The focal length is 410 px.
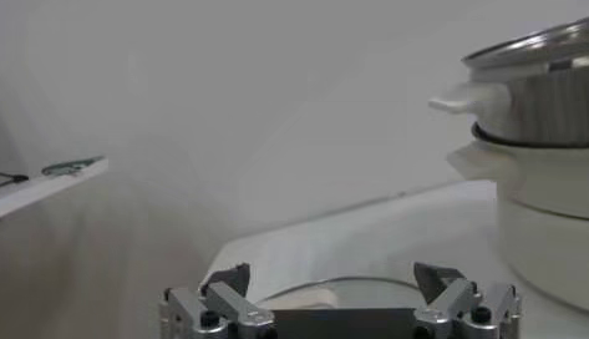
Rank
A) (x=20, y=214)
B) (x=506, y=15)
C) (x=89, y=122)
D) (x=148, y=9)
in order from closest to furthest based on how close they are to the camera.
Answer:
(x=506, y=15)
(x=148, y=9)
(x=89, y=122)
(x=20, y=214)

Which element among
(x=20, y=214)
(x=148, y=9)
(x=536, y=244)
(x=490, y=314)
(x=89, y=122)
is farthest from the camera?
(x=20, y=214)

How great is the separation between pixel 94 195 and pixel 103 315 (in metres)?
0.26

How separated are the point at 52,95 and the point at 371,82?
1.817 ft

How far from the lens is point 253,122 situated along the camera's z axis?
71.0 cm

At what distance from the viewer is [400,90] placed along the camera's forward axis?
673mm

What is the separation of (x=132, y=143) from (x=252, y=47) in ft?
0.90

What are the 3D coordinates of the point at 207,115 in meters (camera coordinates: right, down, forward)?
(-0.150, -0.093, 0.714)

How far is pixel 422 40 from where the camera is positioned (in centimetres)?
65.0

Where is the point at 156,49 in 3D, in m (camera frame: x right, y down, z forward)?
(-0.231, -0.201, 0.695)

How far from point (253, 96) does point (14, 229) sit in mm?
539

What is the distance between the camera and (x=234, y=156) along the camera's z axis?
728 millimetres

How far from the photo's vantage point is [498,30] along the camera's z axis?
2.084 feet

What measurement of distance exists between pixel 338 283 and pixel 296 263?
0.10 metres

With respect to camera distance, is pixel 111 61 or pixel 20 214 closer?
pixel 111 61

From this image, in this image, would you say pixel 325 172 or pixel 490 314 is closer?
pixel 490 314

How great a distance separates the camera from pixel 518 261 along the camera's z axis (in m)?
0.37

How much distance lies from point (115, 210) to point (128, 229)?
0.147ft

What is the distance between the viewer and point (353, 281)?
1.595 ft

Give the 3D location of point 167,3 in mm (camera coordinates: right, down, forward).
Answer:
(-206, -270, 675)

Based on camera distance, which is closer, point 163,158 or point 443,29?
point 443,29

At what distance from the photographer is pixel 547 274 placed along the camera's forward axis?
1.098 ft

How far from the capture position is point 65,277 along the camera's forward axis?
0.82 m
